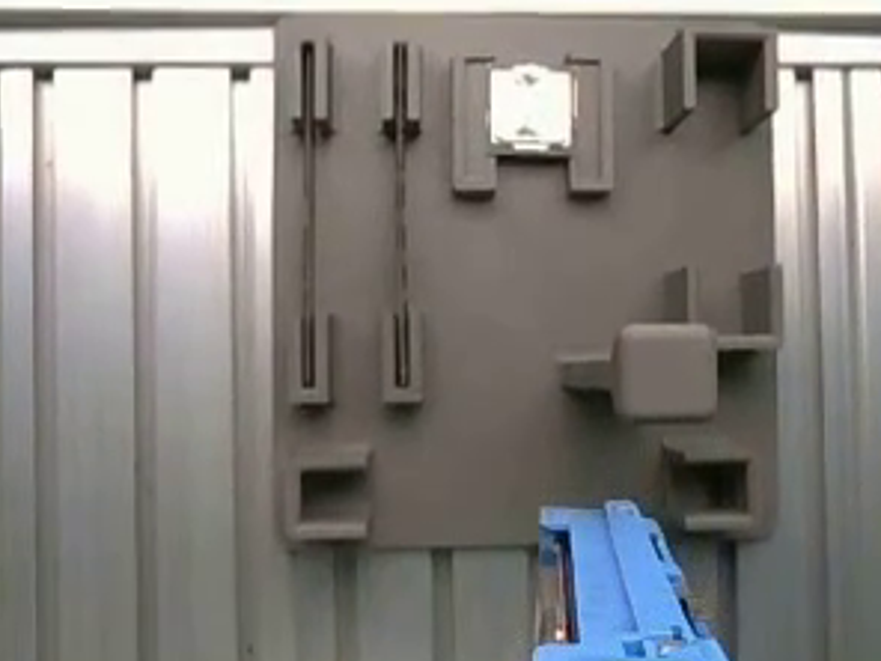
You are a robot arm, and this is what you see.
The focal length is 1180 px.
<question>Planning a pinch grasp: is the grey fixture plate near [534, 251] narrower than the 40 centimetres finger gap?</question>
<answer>Yes</answer>
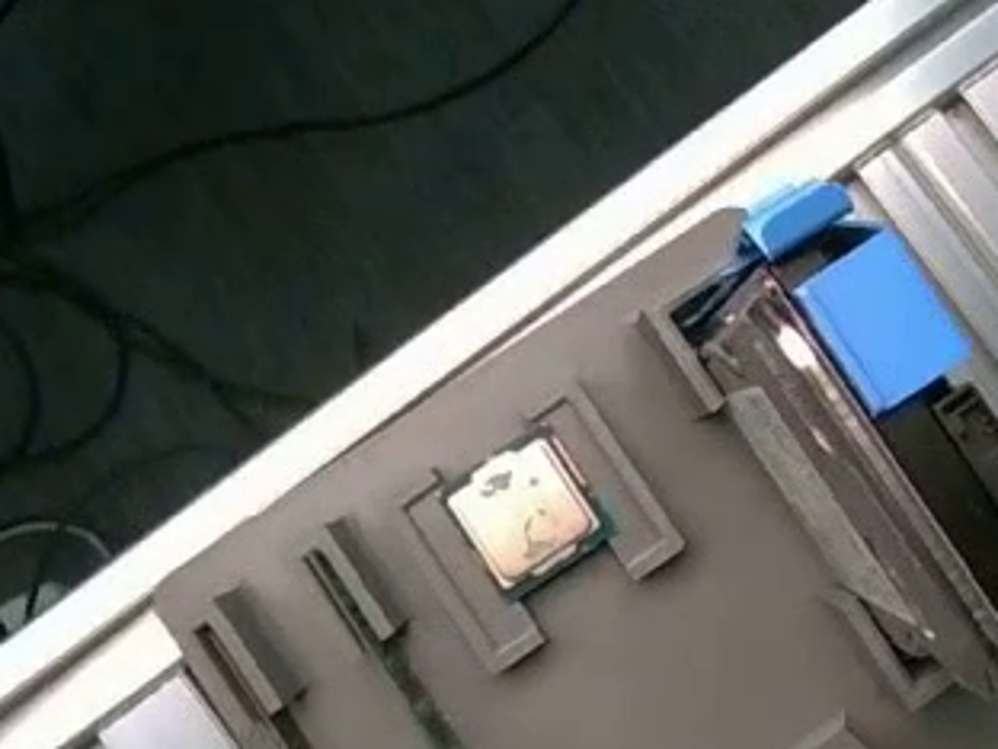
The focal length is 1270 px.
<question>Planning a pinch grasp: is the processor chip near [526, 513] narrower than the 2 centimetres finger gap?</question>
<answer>No</answer>
